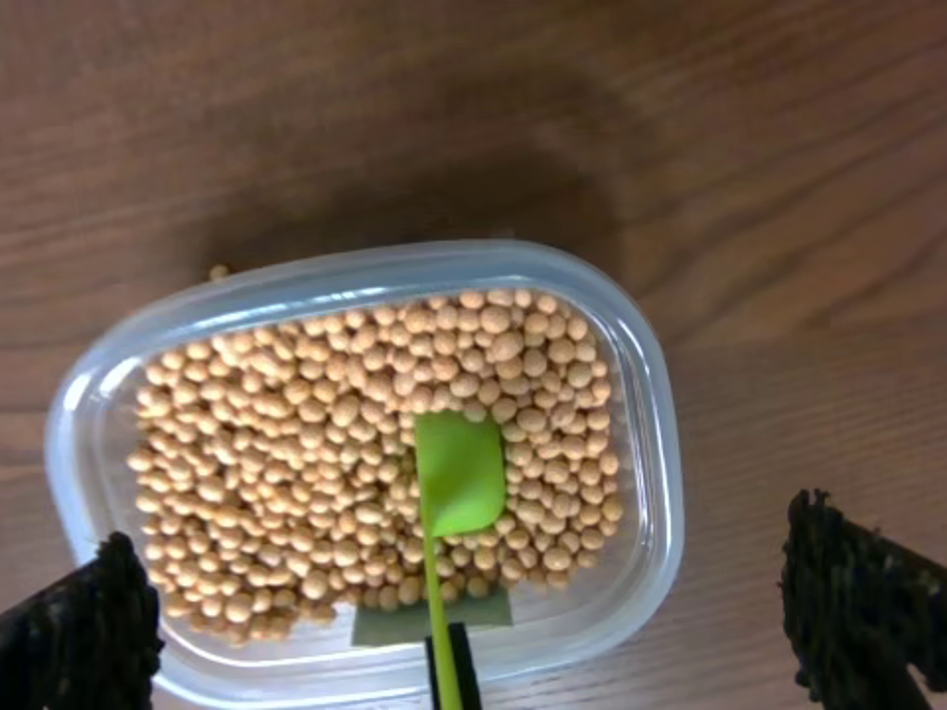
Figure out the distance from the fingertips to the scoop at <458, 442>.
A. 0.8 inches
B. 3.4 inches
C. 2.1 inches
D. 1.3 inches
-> B.
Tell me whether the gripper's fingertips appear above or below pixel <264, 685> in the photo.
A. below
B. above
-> B.
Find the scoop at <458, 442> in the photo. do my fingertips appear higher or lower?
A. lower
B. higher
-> A.
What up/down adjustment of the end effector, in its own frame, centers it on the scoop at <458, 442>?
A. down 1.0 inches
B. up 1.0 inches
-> A.
